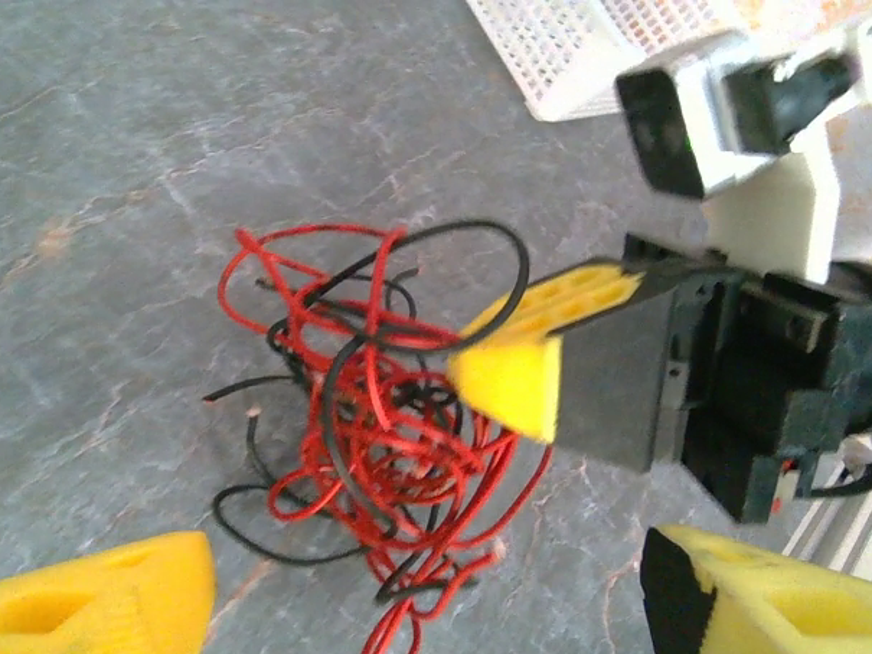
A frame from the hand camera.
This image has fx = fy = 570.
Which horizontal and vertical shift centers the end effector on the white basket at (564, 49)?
right 10.0 centimeters, then up 8.9 centimeters
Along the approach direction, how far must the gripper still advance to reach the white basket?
approx. 40.0 centimeters
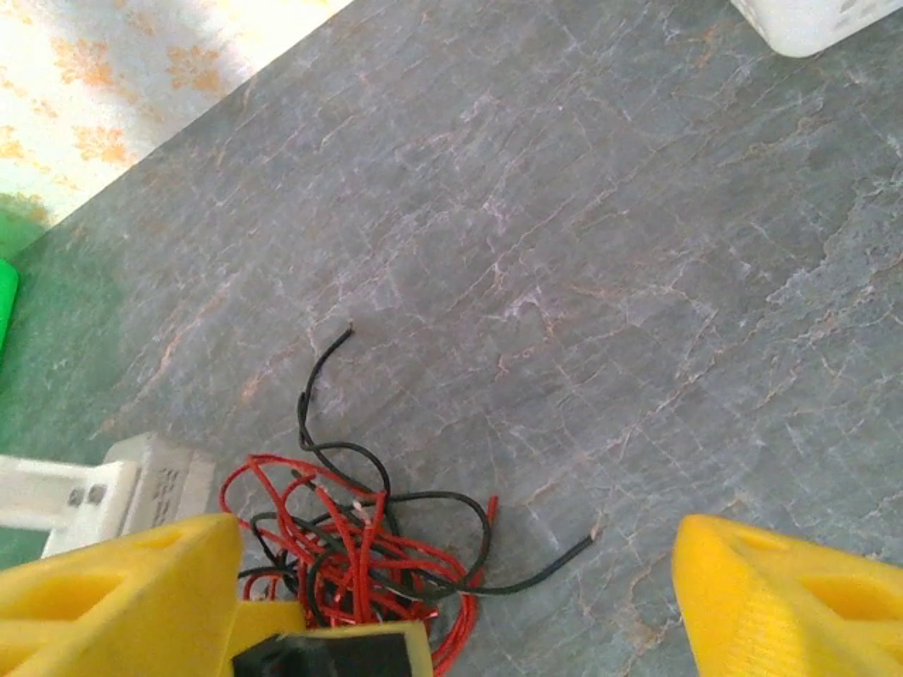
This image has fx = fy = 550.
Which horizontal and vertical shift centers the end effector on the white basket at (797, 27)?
right 15.2 centimeters, then up 8.9 centimeters
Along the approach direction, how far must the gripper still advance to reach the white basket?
approx. 21.2 centimeters
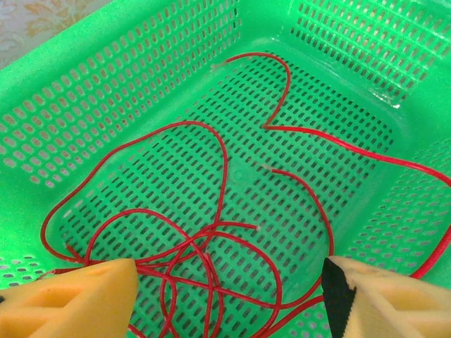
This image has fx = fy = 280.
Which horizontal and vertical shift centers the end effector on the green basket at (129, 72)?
left 7.9 centimeters, then up 4.6 centimeters
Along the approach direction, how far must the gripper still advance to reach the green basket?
approx. 16.5 centimeters
